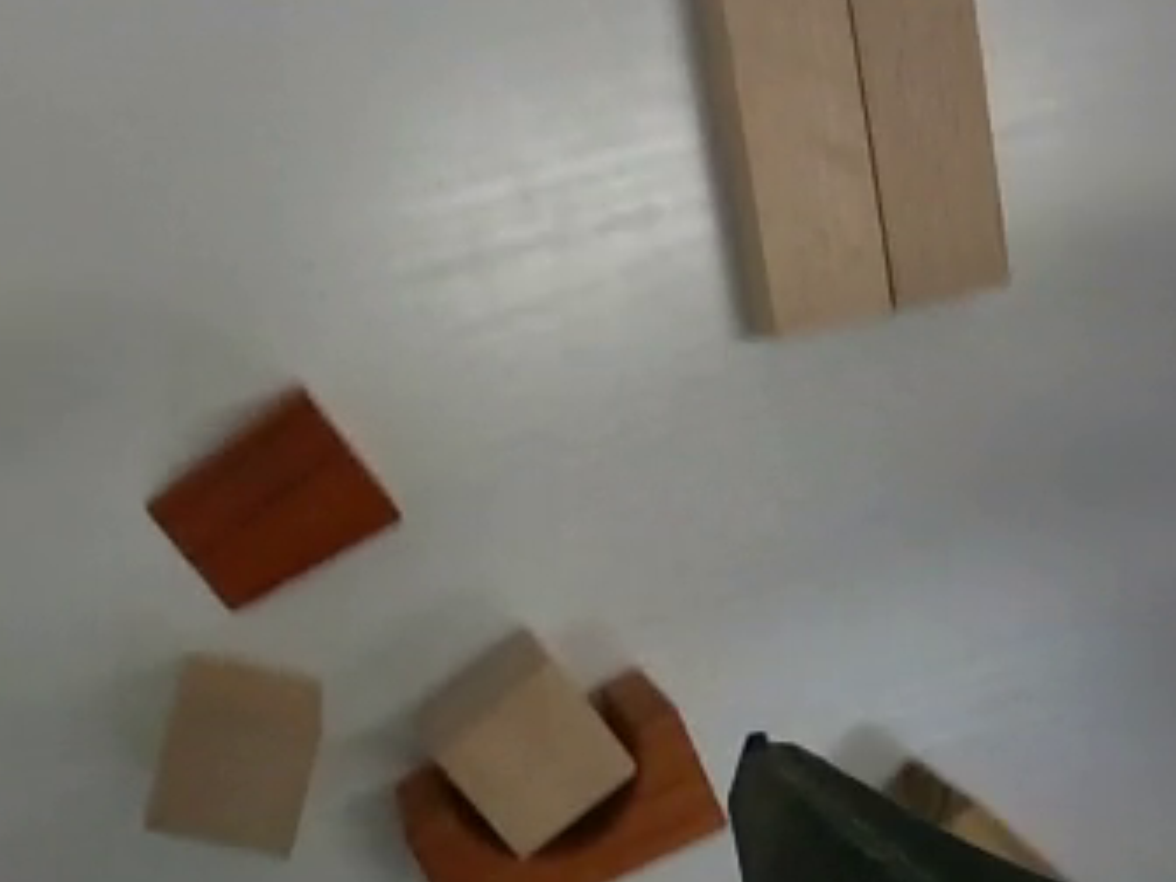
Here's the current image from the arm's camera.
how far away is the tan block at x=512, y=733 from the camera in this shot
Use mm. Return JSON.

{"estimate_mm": 267}

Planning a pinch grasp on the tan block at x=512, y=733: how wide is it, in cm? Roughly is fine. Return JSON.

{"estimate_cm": 3}

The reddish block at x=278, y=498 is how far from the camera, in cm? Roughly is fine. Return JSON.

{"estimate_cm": 26}

